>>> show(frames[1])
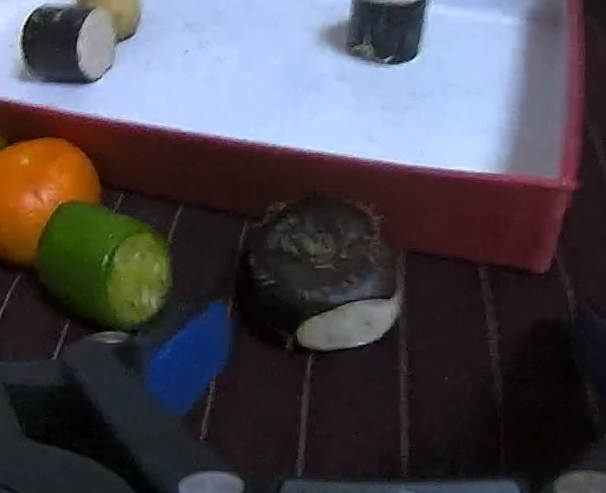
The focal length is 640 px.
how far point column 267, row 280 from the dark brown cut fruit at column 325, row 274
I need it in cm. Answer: 1.5
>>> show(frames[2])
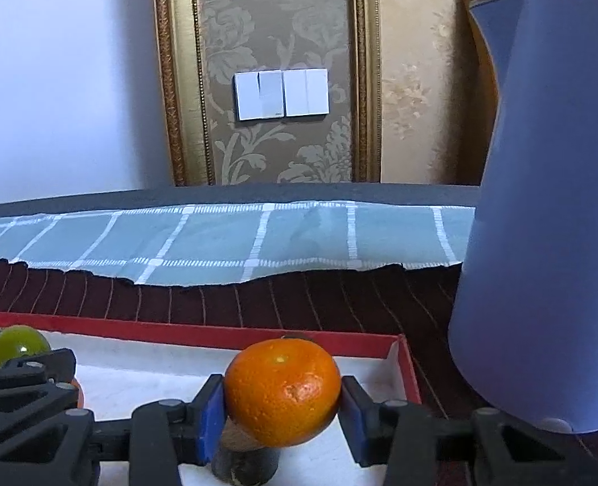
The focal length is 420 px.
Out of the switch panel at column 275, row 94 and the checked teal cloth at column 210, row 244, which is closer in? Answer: checked teal cloth
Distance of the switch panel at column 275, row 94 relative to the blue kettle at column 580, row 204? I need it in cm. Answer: 67.1
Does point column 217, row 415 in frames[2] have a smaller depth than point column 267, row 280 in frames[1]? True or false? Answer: true
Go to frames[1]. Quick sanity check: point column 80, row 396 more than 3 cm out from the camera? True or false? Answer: true
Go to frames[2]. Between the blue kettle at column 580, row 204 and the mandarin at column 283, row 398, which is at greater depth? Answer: blue kettle
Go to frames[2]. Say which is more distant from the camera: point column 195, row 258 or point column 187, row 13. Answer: point column 187, row 13
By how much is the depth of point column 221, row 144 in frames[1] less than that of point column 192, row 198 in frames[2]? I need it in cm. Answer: 32.6
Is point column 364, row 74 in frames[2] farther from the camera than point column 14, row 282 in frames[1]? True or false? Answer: true
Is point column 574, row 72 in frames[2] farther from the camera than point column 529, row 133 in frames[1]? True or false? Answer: false
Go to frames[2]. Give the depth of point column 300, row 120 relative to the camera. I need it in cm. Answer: 79.6
